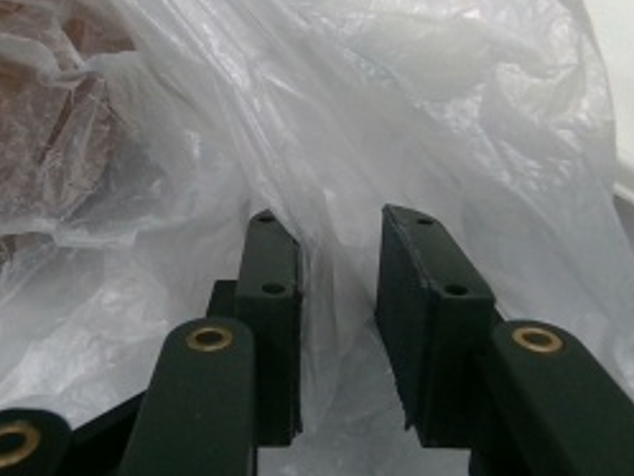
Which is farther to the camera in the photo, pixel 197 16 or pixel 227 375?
pixel 197 16

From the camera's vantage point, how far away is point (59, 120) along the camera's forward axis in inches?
4.74

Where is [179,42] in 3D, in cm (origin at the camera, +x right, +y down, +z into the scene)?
(-2.9, -4.1, 11.3)

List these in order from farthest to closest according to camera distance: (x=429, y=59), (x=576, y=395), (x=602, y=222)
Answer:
(x=429, y=59) > (x=602, y=222) > (x=576, y=395)

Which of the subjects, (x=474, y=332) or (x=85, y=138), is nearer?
(x=474, y=332)

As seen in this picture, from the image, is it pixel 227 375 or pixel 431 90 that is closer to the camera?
pixel 227 375

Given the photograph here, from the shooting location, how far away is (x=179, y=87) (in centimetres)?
11.5

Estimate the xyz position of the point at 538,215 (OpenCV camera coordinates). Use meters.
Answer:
(0.039, -0.004, 0.100)

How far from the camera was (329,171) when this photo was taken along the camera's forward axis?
0.340 ft

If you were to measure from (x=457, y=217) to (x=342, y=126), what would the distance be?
0.03 m

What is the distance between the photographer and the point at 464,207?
10.3 cm

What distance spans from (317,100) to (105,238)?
0.06m

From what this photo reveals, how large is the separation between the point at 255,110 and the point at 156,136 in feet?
0.09

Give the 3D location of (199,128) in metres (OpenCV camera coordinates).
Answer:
(-0.025, -0.023, 0.116)

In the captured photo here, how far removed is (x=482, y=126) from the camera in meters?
0.11

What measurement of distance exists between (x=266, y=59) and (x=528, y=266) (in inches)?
2.56

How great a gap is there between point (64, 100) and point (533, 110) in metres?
0.10

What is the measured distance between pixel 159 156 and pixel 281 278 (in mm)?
59

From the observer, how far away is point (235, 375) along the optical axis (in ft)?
0.20

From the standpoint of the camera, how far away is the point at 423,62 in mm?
120

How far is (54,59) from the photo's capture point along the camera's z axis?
0.393ft

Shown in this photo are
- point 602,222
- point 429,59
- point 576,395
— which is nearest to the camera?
point 576,395

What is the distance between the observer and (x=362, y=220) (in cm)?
10.2
